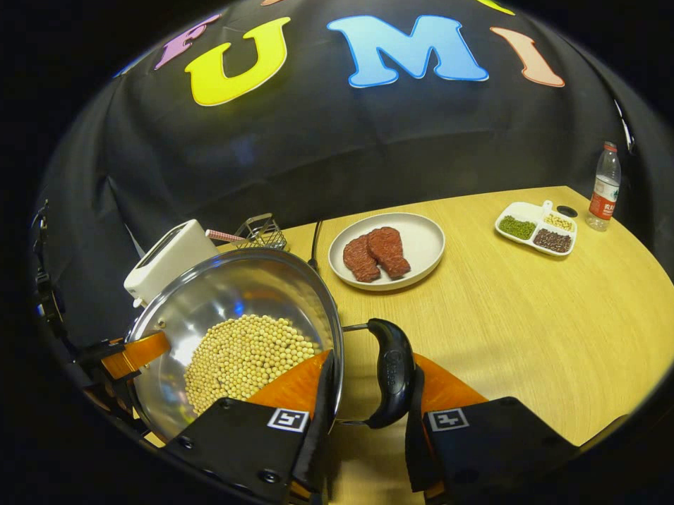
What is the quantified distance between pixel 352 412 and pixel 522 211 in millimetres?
504

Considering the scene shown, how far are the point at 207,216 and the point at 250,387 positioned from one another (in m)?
0.61

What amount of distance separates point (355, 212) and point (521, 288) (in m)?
0.45

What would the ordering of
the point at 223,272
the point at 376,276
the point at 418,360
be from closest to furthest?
the point at 418,360, the point at 223,272, the point at 376,276

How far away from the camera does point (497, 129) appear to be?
377mm

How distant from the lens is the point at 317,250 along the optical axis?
471mm

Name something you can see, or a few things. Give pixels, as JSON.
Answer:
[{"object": "water bottle", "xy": [604, 187]}]

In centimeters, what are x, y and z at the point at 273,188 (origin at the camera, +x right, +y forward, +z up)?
(-17.4, 56.9, 19.2)

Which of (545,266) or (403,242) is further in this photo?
(403,242)

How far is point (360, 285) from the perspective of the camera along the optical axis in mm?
331

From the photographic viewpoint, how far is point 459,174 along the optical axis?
0.48 m

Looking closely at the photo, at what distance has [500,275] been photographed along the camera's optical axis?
0.903ft

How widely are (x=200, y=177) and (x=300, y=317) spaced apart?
1.916 feet

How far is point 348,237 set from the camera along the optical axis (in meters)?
0.44

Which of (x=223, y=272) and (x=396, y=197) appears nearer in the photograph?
(x=223, y=272)

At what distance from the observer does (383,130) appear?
44.2 centimetres

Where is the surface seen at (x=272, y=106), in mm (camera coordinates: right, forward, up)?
(-170, 420, 392)

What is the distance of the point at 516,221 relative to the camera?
0.34 m
